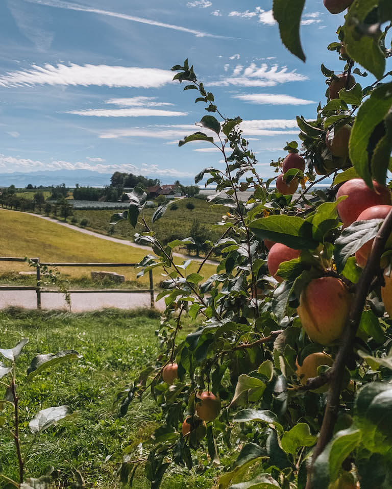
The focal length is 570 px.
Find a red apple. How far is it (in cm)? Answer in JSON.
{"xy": [279, 258], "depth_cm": 74.6}
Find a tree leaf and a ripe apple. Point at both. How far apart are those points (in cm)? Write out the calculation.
Tree leaf: at (285, 231), depth ≈ 70.7 cm
Ripe apple: at (324, 309), depth ≈ 70.5 cm
Difference across the image ≈ 10.8 cm
Depth difference = 70.7 − 70.5 = 0.2 cm
Total distance = √(difference across the image² + depth difference²) = √(10.8² + 0.2²) = 10.8 cm
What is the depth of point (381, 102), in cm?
65.1
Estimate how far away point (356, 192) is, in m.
0.72
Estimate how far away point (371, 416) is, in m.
0.66
